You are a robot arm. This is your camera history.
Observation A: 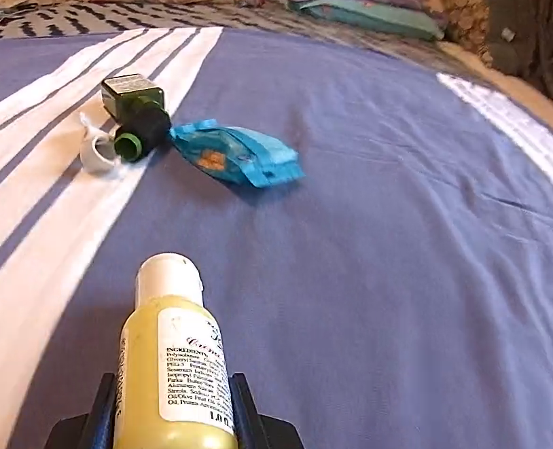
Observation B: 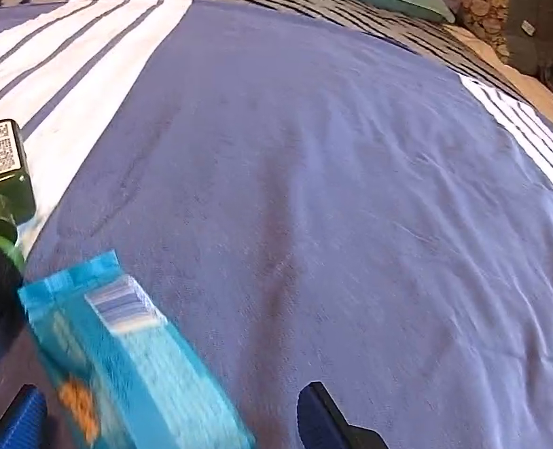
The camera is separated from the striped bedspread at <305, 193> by 23 cm.
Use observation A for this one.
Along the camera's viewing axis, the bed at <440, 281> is 20 cm out.
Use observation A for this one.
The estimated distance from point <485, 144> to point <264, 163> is 36 cm.
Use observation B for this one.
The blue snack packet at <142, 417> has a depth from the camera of 9 cm.
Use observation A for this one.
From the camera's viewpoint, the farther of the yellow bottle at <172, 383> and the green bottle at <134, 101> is the green bottle.
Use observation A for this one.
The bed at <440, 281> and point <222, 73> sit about 37 cm from each other.
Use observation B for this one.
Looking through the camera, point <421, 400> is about 14 cm away.
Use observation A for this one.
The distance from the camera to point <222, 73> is 48 cm.
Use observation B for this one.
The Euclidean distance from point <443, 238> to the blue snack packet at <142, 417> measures 20 cm.
